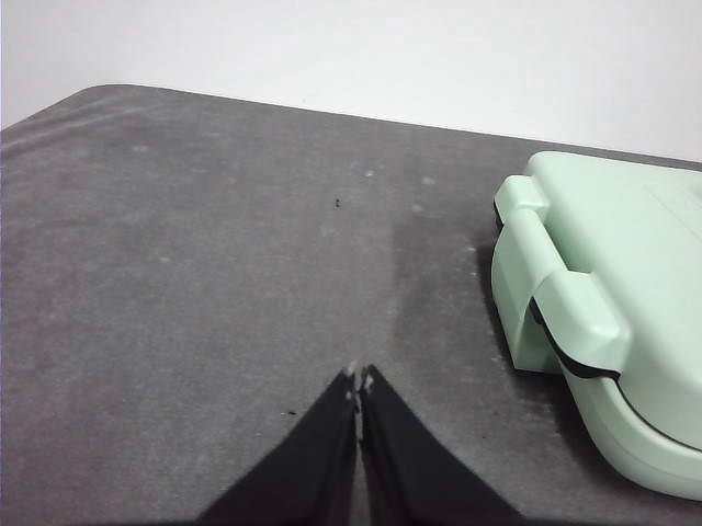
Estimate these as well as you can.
Report the point-to-point distance between the surface at (241, 157) and the surface at (104, 298).
25.5 cm
Given the surface at (554, 249) and the surface at (553, 39), return the one closer to the camera.
The surface at (554, 249)
The surface at (241, 157) or the surface at (104, 298): which one is farther away from the camera?
The surface at (241, 157)
